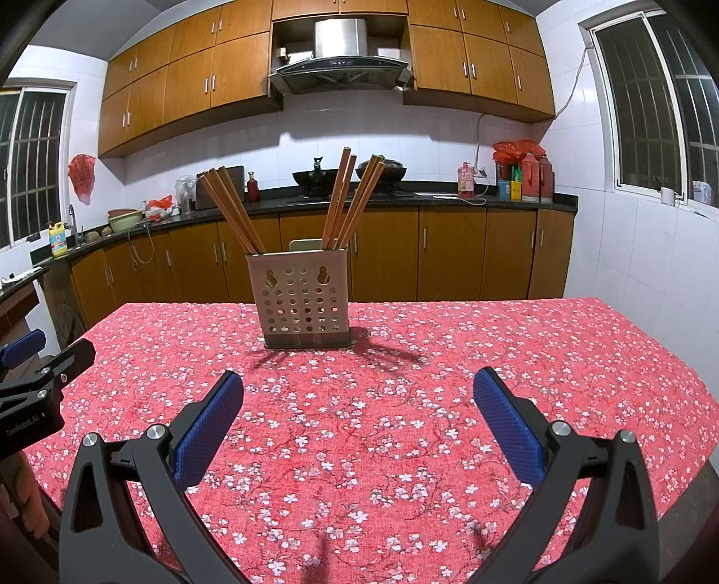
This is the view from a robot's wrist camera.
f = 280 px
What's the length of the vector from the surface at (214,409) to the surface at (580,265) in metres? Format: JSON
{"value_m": 2.11}
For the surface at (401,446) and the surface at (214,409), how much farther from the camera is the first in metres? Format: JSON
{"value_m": 0.15}
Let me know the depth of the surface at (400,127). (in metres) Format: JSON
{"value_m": 1.77}
